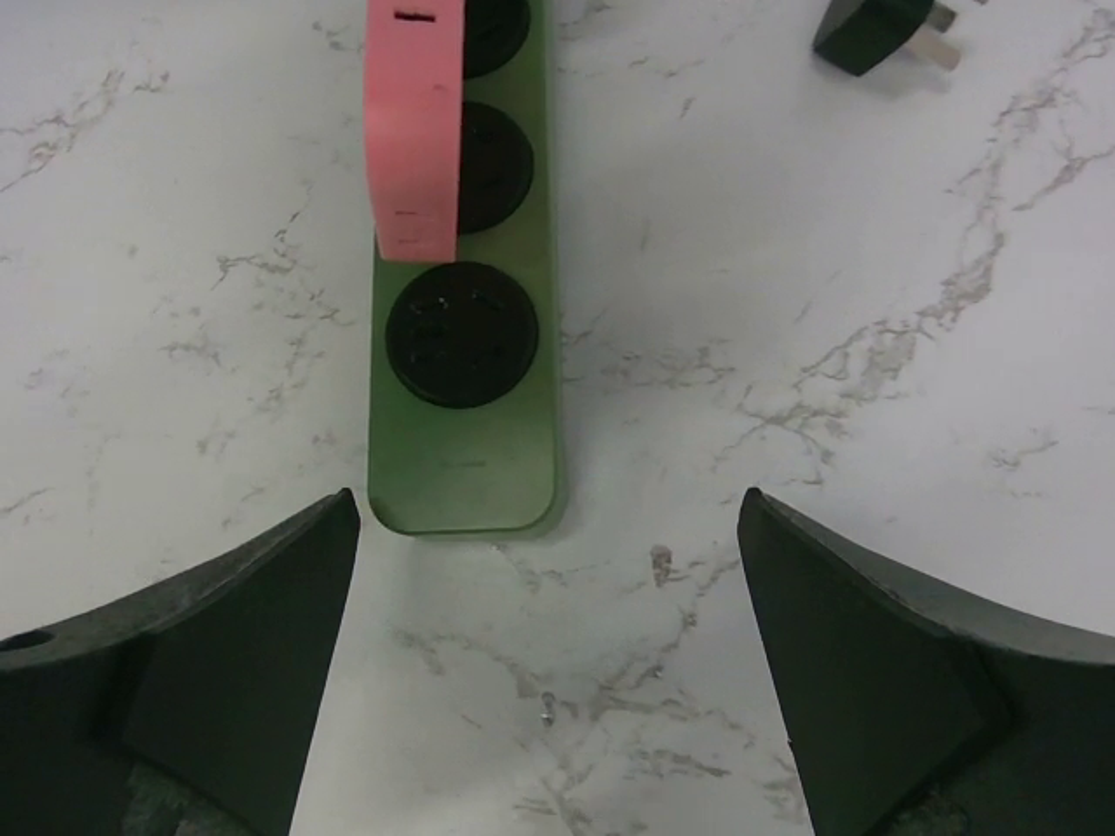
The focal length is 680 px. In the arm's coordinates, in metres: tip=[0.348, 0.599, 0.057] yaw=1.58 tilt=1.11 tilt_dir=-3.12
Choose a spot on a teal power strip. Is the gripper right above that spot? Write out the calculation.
Teal power strip: pixel (474, 471)
Going straight down, the gripper lands at: (546, 518)
Offset right in the picture ≈ -0.017 m
Offset up in the picture ≈ 0.011 m
Picture right, in the arm's axes = (cos(yaw), sin(yaw)) = (cos(1.58), sin(1.58)) = (-0.009, 1.000)
Picture up, in the arm's axes = (-sin(yaw), cos(yaw)) = (-1.000, -0.009)
Move = offset right × picture right + offset up × picture up = -0.017 × (-0.009, 1.000) + 0.011 × (-1.000, -0.009) = (-0.011, -0.017) m
Target = tip + move = (0.348, 0.599) + (-0.011, -0.017) = (0.337, 0.582) m
Length of the move = √((-0.011)² + (-0.017)²) = 0.02025 m
Lined up (within 0.02 m)? 0.02025 ≥ 0.02, so no
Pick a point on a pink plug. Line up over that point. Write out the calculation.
Pink plug: pixel (415, 35)
Going straight down, the gripper lands at: (546, 518)
Offset right in the picture ≈ -0.021 m
Offset up in the picture ≈ 0.076 m
Picture right, in the arm's axes = (cos(yaw), sin(yaw)) = (cos(1.58), sin(1.58)) = (-0.009, 1.000)
Picture up, in the arm's axes = (-sin(yaw), cos(yaw)) = (-1.000, -0.009)
Move = offset right × picture right + offset up × picture up = -0.021 × (-0.009, 1.000) + 0.076 × (-1.000, -0.009) = (-0.076, -0.022) m
Target = tip + move = (0.348, 0.599) + (-0.076, -0.022) = (0.272, 0.577) m
Length of the move = √((-0.076)² + (-0.022)²) = 0.079 m
Already lined up (within 0.02 m)? 0.079 ≥ 0.02, so no
